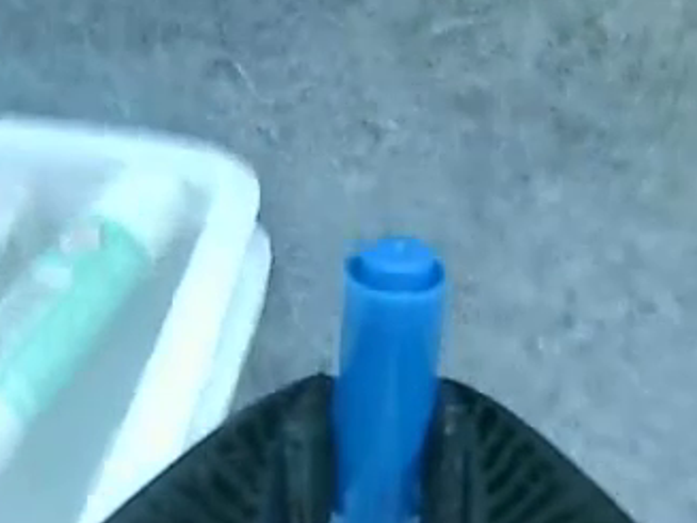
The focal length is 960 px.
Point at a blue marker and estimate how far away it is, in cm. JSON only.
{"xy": [395, 276], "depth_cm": 11.4}
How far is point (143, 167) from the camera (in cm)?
22.9
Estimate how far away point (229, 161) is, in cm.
23.4
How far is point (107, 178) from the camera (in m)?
0.230
